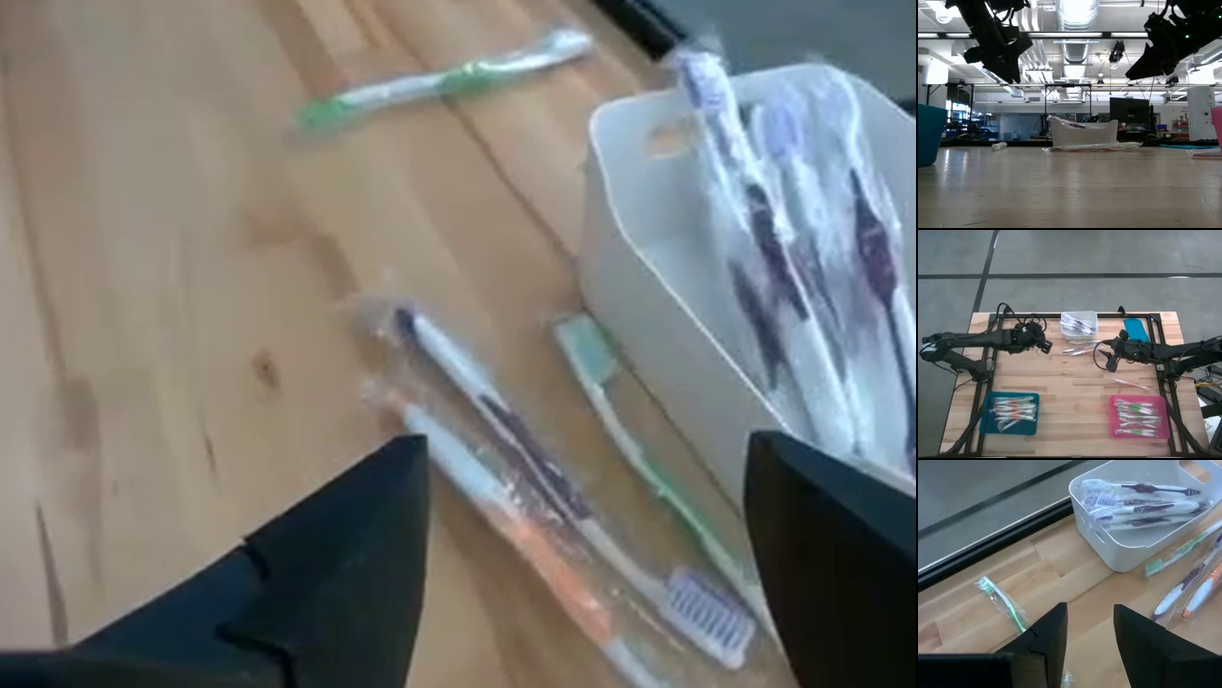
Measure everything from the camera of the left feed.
the spot at pixel <88, 106> z-depth (metres) = 0.441
the spot at pixel <691, 455>-the spot at pixel <313, 655> closer to camera = spot at pixel <313, 655>
distant one of the wrapped brushes @ <558, 510>, the spot at pixel <9, 303> = spot at pixel <9, 303>
measured distance the wrapped brushes @ <558, 510> to the spot at pixel <88, 106> (metres) = 0.318
nearest to cam (the spot at pixel <255, 116>|the spot at pixel <903, 499>) = spot at pixel <903, 499>
the spot at pixel <615, 671> depth value (metres) = 0.260
